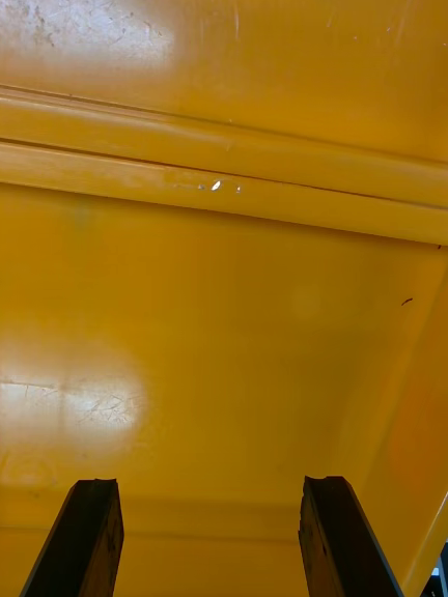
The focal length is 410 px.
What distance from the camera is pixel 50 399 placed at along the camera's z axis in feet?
0.879

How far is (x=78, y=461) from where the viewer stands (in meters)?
0.288

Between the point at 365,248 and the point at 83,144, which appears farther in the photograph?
the point at 365,248

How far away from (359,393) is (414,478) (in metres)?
0.062

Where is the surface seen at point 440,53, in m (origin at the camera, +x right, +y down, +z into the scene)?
(0.110, -0.125, 0.208)

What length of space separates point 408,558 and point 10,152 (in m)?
0.322

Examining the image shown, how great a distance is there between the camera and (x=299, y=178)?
164 mm

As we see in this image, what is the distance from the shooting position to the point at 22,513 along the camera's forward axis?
0.303 metres

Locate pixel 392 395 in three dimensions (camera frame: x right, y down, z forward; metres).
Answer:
(0.118, 0.068, 0.287)

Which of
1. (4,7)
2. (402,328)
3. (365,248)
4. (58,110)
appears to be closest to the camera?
(58,110)

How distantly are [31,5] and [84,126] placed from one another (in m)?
0.090

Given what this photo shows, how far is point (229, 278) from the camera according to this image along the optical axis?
9.66 inches

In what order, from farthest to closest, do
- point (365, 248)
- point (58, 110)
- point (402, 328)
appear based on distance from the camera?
point (402, 328)
point (365, 248)
point (58, 110)

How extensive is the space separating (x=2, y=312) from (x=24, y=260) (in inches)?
1.48

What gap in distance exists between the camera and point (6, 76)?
19.7cm

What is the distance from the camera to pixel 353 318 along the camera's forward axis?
262 mm

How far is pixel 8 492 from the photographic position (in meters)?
0.295

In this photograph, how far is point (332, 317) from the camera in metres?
0.261

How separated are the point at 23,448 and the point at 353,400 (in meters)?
0.234

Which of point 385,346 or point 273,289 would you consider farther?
point 385,346

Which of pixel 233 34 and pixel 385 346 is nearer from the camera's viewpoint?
pixel 233 34

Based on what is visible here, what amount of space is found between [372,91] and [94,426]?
0.871ft

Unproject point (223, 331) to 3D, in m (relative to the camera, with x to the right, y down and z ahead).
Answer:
(0.000, 0.021, 0.258)
